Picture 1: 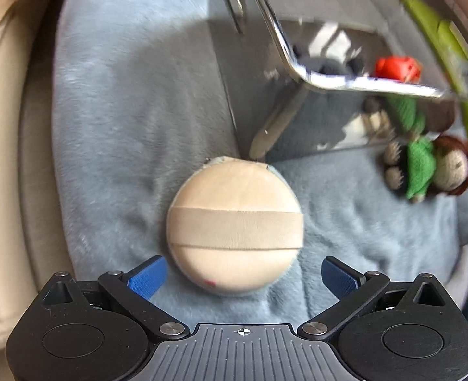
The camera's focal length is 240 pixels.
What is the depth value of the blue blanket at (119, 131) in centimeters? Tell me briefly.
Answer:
20.8 cm or so.
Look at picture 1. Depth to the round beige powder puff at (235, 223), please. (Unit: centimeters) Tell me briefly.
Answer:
Estimated at 16.6 cm.
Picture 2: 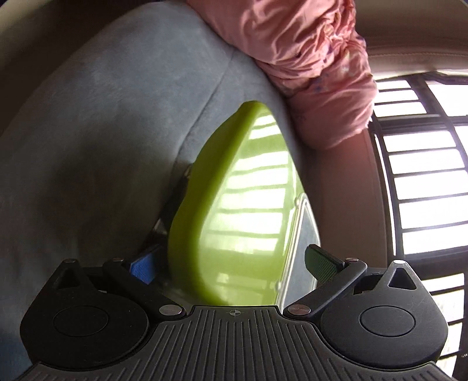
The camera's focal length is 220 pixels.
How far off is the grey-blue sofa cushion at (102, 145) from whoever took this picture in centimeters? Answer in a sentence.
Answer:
I'd say 21.0 cm.
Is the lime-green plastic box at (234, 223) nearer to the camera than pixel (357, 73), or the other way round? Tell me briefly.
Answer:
the lime-green plastic box at (234, 223)
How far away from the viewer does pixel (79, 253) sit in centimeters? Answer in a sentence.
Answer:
The camera is 17.5 cm from pixel (79, 253).
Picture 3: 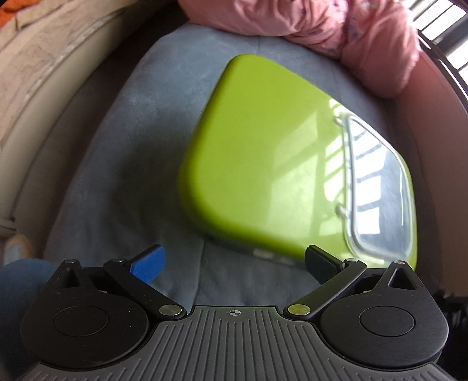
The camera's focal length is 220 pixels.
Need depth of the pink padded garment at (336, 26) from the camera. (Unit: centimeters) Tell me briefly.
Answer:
Close to 47.9 cm.
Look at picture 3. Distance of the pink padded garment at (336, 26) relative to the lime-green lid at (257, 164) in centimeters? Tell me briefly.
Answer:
Approximately 64.8 cm.
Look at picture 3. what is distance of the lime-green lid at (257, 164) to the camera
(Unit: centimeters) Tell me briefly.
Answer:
Approximately 18.9 cm.
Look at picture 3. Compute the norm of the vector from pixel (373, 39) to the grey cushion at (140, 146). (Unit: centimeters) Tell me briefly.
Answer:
roughly 78.9 cm
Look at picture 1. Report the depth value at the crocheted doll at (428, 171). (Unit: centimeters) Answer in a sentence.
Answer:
The crocheted doll at (428, 171) sits about 19.8 cm away.
